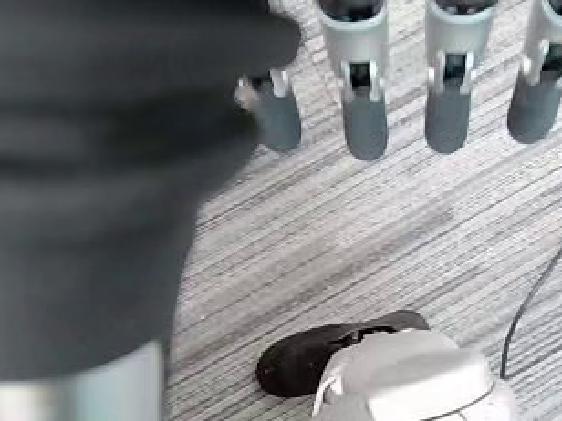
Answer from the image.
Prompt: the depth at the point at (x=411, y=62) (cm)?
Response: 60.2 centimeters or so.

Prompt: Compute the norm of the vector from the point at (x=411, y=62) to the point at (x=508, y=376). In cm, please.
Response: Best guess: 33.7 centimeters.

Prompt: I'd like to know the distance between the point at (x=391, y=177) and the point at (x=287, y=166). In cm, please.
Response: approx 10.6 centimeters

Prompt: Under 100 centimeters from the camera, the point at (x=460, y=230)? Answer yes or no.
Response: yes

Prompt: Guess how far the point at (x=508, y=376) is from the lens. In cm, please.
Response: Looks like 56.2 centimeters.

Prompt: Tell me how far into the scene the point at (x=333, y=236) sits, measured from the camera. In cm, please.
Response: 58.3 centimeters.

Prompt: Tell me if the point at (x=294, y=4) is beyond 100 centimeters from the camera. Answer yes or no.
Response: no

